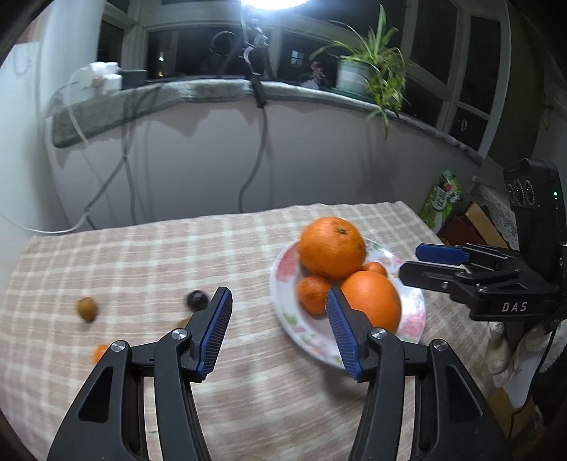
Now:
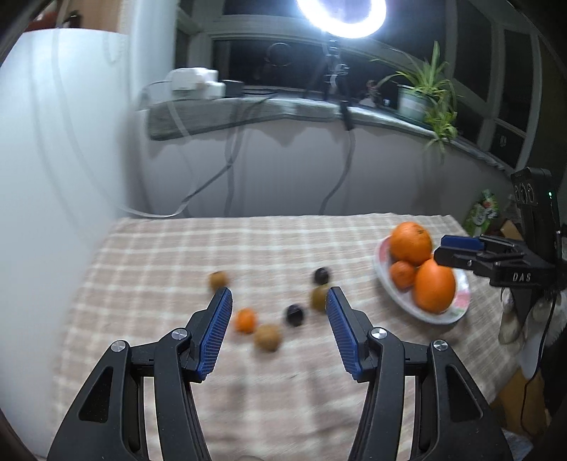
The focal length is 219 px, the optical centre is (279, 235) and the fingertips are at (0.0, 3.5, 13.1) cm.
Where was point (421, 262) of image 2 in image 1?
[344, 278]
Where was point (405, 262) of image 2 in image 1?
[318, 279]
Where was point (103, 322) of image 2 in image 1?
[12, 351]
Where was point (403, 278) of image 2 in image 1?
[313, 302]
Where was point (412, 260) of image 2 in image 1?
[328, 275]
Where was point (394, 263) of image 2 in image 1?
[303, 279]
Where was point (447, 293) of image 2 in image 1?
[389, 318]
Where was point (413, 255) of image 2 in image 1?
[329, 267]
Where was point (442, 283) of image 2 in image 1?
[381, 304]
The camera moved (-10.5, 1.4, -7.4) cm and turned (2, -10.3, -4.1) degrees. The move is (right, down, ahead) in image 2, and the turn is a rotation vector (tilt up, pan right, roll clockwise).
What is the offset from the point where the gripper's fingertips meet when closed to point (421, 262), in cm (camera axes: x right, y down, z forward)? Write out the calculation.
Match in image 1: (344, 278)
Lens distortion: too large to triangulate
Depth ≈ 26.2 cm
Right of the camera ≈ 20.2 cm
Down from the camera ≈ 3.8 cm
Offset = (right, down, depth) − fingertips = (20.2, 3.8, 26.2) − (0.0, 3.5, 13.1) = (20.2, 0.3, 13.1) cm
Between the fingers? no
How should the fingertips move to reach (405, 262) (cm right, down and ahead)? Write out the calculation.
Match in image 1: (318, 279)
Lens distortion: too large to triangulate
Depth ≈ 26.6 cm
Right of the camera ≈ 17.6 cm
Down from the camera ≈ 3.8 cm
Offset = (right, down, depth) − fingertips = (17.6, 3.8, 26.6) − (0.0, 3.5, 13.1) = (17.6, 0.3, 13.5) cm
Between the fingers? no
